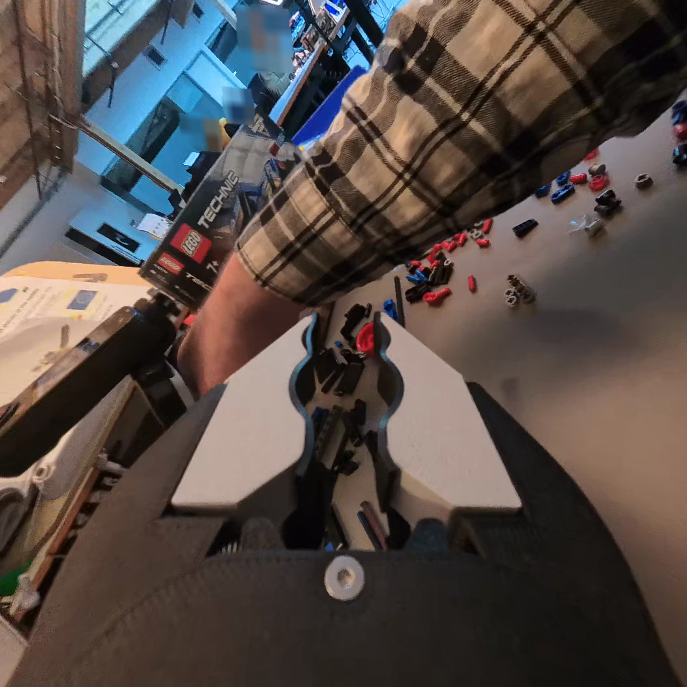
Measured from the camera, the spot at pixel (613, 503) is 144 millimetres away.
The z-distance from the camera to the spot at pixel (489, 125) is 142 millimetres.
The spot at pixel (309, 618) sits 44 millimetres from the camera.
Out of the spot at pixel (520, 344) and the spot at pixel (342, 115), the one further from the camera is the spot at pixel (520, 344).
